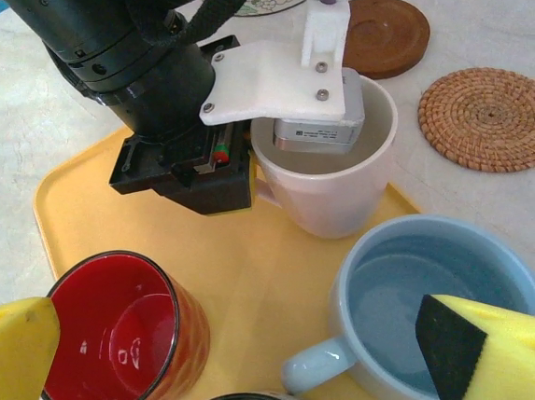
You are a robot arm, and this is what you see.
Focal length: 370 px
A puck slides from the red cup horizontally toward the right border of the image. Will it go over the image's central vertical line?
yes
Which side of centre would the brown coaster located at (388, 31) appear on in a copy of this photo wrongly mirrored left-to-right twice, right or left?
right
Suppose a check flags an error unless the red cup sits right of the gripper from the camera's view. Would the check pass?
no
